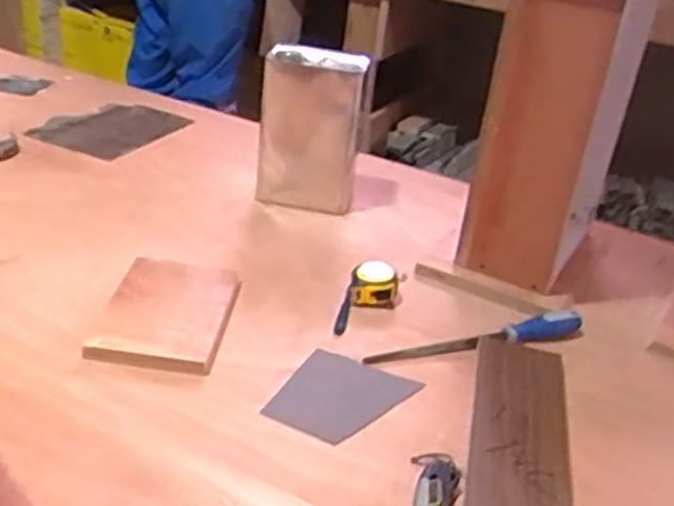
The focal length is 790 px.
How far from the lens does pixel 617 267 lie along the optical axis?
3.962ft

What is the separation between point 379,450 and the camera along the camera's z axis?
806 millimetres

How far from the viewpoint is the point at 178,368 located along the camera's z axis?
2.890 feet

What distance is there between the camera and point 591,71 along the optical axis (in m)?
0.939

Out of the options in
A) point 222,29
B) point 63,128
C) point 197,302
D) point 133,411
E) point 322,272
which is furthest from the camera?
point 222,29

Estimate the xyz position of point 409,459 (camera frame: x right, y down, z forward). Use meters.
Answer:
(0.073, 0.209, 0.800)

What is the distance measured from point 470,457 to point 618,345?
0.322m

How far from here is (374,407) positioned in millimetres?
864

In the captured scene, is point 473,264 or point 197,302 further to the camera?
point 473,264

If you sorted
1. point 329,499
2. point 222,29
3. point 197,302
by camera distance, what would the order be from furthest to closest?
point 222,29 → point 197,302 → point 329,499

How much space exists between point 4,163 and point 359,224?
1.960 feet

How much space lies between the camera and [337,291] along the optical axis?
1.054m

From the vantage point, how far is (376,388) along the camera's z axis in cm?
89.8

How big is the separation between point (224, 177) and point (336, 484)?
699 millimetres

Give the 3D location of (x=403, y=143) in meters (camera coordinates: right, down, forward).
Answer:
(0.170, -0.283, 2.031)

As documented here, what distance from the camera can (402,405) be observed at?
864mm

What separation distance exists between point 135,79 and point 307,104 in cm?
86.4

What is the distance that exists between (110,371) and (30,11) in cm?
183.4

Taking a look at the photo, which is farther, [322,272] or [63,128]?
[63,128]

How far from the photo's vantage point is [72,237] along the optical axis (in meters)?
1.124

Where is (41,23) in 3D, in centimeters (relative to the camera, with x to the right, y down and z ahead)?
(-90.3, -70.0, 239.3)

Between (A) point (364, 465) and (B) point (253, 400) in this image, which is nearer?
(A) point (364, 465)

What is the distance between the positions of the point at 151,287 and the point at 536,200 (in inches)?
19.80
